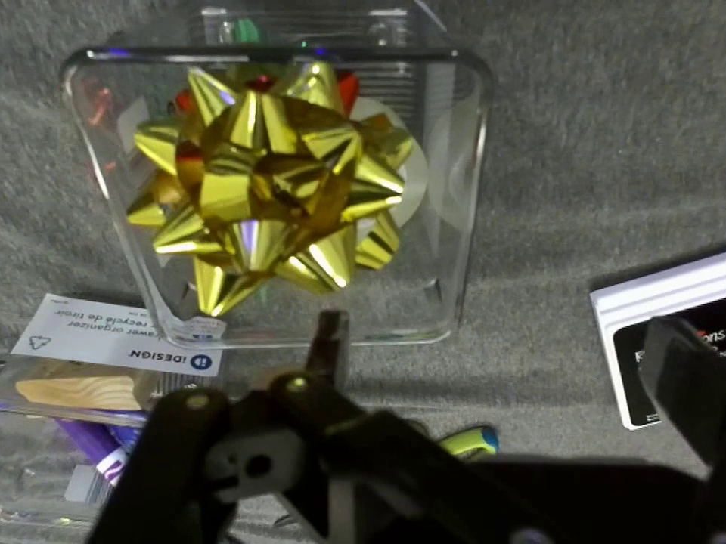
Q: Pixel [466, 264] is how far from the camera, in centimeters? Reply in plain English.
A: The camera is separated from pixel [466, 264] by 28 cm.
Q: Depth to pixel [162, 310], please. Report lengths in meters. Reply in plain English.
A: The estimated depth of pixel [162, 310] from the camera is 0.27 m.
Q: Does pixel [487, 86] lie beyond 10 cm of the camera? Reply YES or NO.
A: YES
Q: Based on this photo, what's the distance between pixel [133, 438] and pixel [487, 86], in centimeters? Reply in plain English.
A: Taking depth into account, pixel [133, 438] and pixel [487, 86] are 24 cm apart.
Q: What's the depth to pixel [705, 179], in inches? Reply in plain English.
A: The z-distance from the camera to pixel [705, 179] is 10 in.
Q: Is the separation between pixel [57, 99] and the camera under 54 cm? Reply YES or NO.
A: YES
